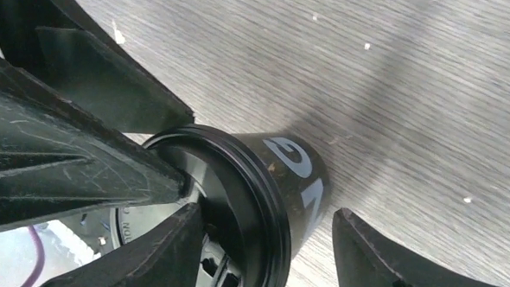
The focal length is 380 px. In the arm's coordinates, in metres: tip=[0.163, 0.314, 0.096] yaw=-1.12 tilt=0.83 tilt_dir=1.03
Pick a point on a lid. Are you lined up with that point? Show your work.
Lid: pixel (254, 208)
Going straight down, the gripper lands at: (267, 215)
Offset right in the picture ≈ -0.001 m
Offset up in the picture ≈ 0.005 m
Picture right, in the arm's axes = (cos(yaw), sin(yaw)) = (cos(-1.12), sin(-1.12)) = (0.436, -0.900)
Picture up, in the arm's axes = (-sin(yaw), cos(yaw)) = (0.900, 0.436)
Move = offset right * picture right + offset up * picture up = -0.001 * (0.436, -0.900) + 0.005 * (0.900, 0.436) = (0.004, 0.003) m
Target = tip + move = (0.163, 0.314) + (0.004, 0.003) = (0.167, 0.317) m
Distance to move = sqrt(0.004^2 + 0.003^2) = 0.005 m
Lined up (within 0.02 m)? 0.005 < 0.02, so yes
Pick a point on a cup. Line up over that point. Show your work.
Cup: pixel (297, 174)
Going straight down, the gripper lands at: (267, 215)
Offset right in the picture ≈ -0.006 m, ignoring height (the point only appears right of the landing spot because of the viewpoint)
Offset up in the picture ≈ 0.008 m
Picture right, in the arm's axes = (cos(yaw), sin(yaw)) = (cos(-1.12), sin(-1.12)) = (0.436, -0.900)
Picture up, in the arm's axes = (-sin(yaw), cos(yaw)) = (0.900, 0.436)
Move = offset right * picture right + offset up * picture up = -0.006 * (0.436, -0.900) + 0.008 * (0.900, 0.436) = (0.005, 0.009) m
Target = tip + move = (0.163, 0.314) + (0.005, 0.009) = (0.168, 0.323) m
Distance to move = sqrt(0.005^2 + 0.009^2) = 0.010 m
Lined up before the move (within 0.02 m)? 0.010 < 0.02, so yes
